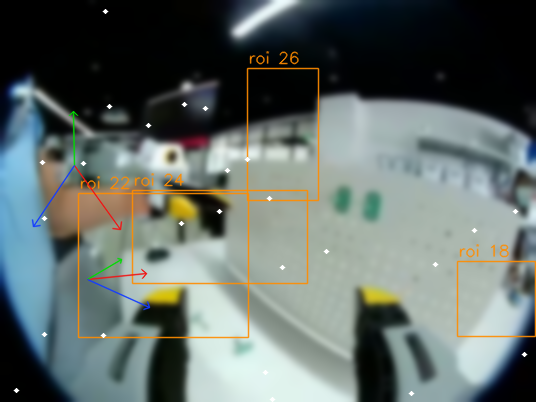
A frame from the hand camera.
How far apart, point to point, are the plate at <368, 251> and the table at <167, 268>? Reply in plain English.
Taking depth into account, the plate at <368, 251> and the table at <167, 268> are 23.0 inches apart.
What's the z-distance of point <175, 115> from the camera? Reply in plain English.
The camera is separated from point <175, 115> by 28.8 inches.
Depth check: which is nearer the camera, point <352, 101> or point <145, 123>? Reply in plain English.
Of point <352, 101> and point <145, 123>, the shallower in depth is point <145, 123>.
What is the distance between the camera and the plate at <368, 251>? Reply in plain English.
By my estimate, the plate at <368, 251> is 9.5 inches from the camera.
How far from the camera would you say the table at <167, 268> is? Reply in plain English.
The range from the camera to the table at <167, 268> is 19.9 inches.
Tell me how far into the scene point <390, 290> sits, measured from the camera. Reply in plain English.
The distance between the lens and point <390, 290> is 8.2 inches.
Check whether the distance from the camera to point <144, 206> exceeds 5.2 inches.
Yep
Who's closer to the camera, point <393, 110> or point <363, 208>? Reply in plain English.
Between point <393, 110> and point <363, 208>, the one more in the foreground is point <363, 208>.
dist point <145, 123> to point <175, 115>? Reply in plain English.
A straight line from point <145, 123> to point <175, 115> would be 10.7 inches long.
